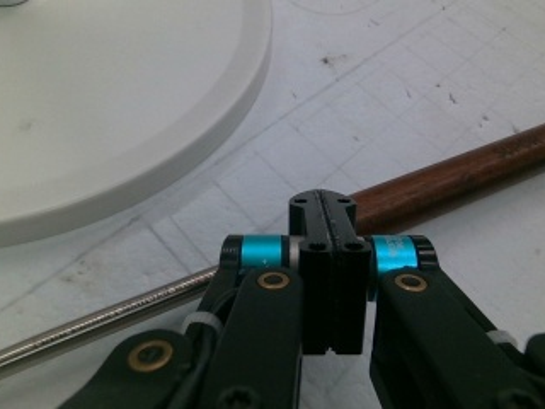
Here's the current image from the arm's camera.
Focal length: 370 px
Input: Quick check: how far is the ladle handle at <476, 167> from the point at <472, 128>? Give it in millimetres.
Output: 35 millimeters
Input: What's the distance to the ladle handle at <476, 167> from the camera position? Give it in millimetres.
Output: 131 millimeters
Input: Can you estimate how far the point at <150, 316> is from the point at <297, 26>? Give it in millimetres.
Output: 145 millimeters
Input: Is the point at <97, 70> farther from the camera than the point at <297, 26>? Reply YES or NO.
Output: NO
